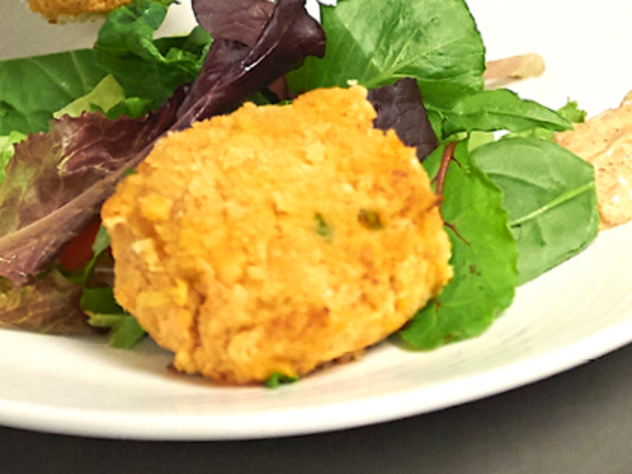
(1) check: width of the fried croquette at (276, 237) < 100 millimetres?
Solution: yes
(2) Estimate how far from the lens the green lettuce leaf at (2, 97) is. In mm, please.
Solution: 651
